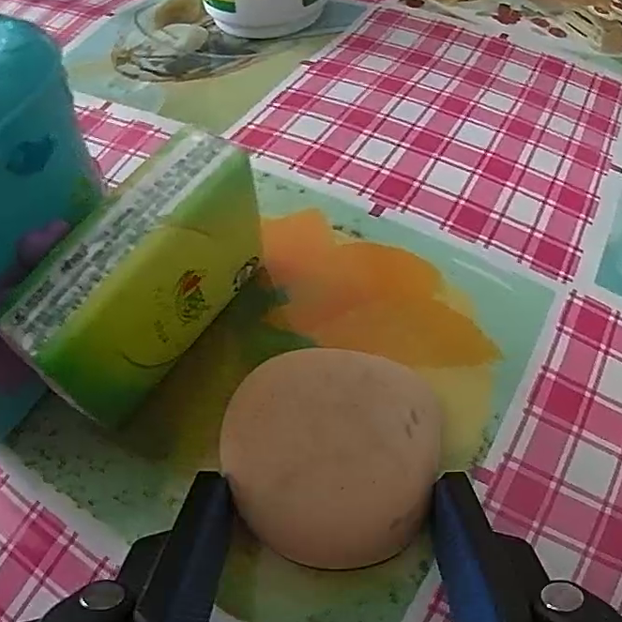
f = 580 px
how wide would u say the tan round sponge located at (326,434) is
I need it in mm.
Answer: 45 mm
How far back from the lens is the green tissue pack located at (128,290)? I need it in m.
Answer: 0.11 m
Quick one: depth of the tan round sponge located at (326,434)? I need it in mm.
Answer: 115 mm
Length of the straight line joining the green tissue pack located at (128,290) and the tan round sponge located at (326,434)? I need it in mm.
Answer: 49 mm
